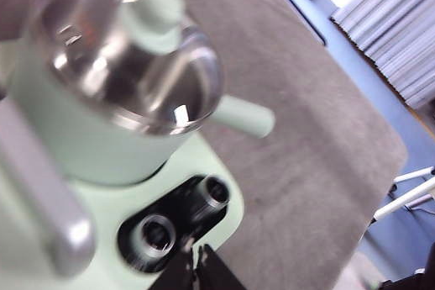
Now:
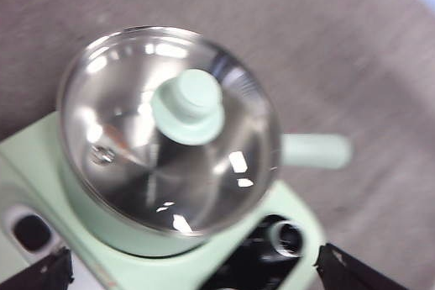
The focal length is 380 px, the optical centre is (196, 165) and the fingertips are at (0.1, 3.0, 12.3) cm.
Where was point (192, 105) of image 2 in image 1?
[158, 10]
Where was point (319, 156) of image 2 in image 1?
[250, 118]
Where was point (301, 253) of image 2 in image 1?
[226, 204]
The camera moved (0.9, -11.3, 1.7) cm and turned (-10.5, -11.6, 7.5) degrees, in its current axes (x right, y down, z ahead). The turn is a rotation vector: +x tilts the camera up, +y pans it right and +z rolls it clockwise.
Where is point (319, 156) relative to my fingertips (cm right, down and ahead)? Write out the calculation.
Match in image 1: (250, 118)
Lens distortion: small
Without the rotation = (250, 118) rotated by (10.5, 11.6, -7.5) degrees = (324, 28)
Parallax in y = 28 - 156 = -128 px
Pixels from centre = 28 - 165 = -137 px
Depth = (focal length × move down - pixels from centre × move ahead) / parallax = (380 × (-11.3) - (-137) × 1.7) / (-128) = (-4294 - (-232.9)) / (-128) = -4061.1 / (-128) = 31.7 cm
Right of the camera = (x - centre x) × depth / focal length = (319 - 196) × 31.7 / 380 = 10.3 cm
Down from the camera = (y - centre y) × depth / focal length = (156 - 165) × 31.7 / 380 = -0.8 cm
From the fingertips = (right, down, depth) - fingertips = (10.3, -0.8, 31.7) - (0.1, 3.0, 12.3) = (10.2, -3.8, 19.4) cm
Would closing now pinch that exact spot? no
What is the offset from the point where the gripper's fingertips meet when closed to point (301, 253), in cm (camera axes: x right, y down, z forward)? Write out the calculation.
Match in image 1: (226, 204)
Lens distortion: small
Without the rotation = (226, 204) rotated by (10.5, 11.6, -7.5) degrees = (306, 125)
Parallax in y = 125 - 253 = -128 px
Pixels from centre = 125 - 165 = -40 px
Depth = (focal length × move down - pixels from centre × move ahead) / parallax = (380 × (-11.3) - (-40) × 1.7) / (-128) = (-4294 - (-68)) / (-128) = -4226 / (-128) = 33.0 cm
Right of the camera = (x - centre x) × depth / focal length = (301 - 196) × 33.0 / 380 = 9.1 cm
Down from the camera = (y - centre y) × depth / focal length = (253 - 165) × 33.0 / 380 = 7.6 cm
From the fingertips = (right, down, depth) - fingertips = (9.1, 7.6, 33.0) - (0.1, 3.0, 12.3) = (9.0, 4.6, 20.7) cm
Would closing now pinch that exact spot? no
